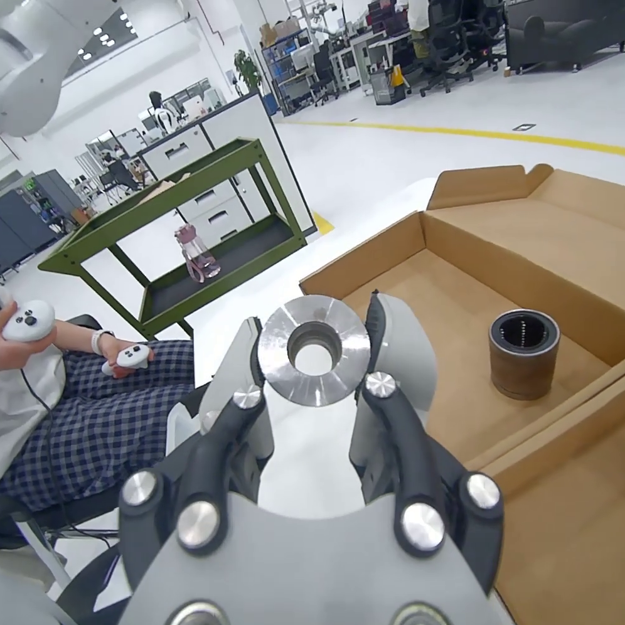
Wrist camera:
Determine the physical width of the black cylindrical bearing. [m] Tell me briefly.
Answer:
Around 0.050 m, I'd say.
